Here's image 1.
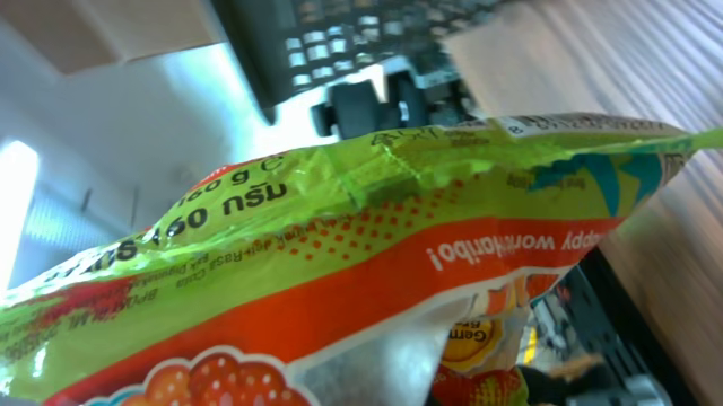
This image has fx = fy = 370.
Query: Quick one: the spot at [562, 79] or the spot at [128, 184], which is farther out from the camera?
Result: The spot at [128, 184].
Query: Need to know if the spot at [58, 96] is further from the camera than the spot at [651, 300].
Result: Yes.
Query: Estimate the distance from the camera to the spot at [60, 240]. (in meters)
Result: 2.14 m.
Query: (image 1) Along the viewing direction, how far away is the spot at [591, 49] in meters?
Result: 0.29 m.
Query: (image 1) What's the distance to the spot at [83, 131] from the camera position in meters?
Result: 2.44 m.
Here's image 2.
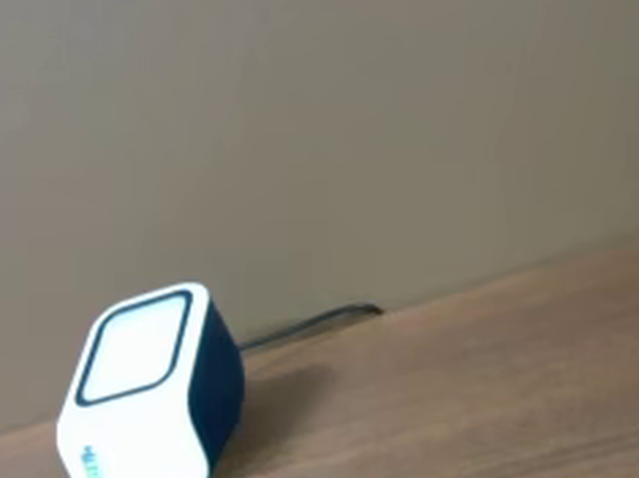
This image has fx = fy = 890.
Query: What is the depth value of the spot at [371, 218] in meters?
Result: 0.62 m.
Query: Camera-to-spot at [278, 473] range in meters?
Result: 0.50 m.
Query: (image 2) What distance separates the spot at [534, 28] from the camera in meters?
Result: 0.55 m.
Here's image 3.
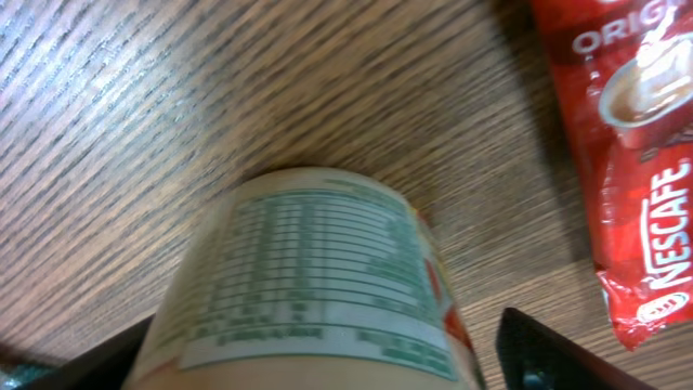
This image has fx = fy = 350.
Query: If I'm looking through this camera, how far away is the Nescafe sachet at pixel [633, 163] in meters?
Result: 0.08 m.
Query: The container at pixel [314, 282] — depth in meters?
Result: 0.06 m.
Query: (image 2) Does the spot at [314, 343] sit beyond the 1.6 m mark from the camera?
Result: No.
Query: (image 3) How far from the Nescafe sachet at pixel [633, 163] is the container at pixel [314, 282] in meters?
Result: 0.08 m.
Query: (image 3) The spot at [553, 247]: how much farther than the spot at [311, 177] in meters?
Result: 0.02 m.
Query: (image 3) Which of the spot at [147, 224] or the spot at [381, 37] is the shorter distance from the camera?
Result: The spot at [381, 37].
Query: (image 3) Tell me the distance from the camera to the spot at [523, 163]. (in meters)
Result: 0.09 m.
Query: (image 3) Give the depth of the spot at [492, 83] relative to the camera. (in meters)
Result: 0.08 m.
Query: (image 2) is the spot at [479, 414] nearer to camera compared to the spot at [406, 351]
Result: Yes.
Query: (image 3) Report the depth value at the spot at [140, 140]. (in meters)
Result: 0.08 m.
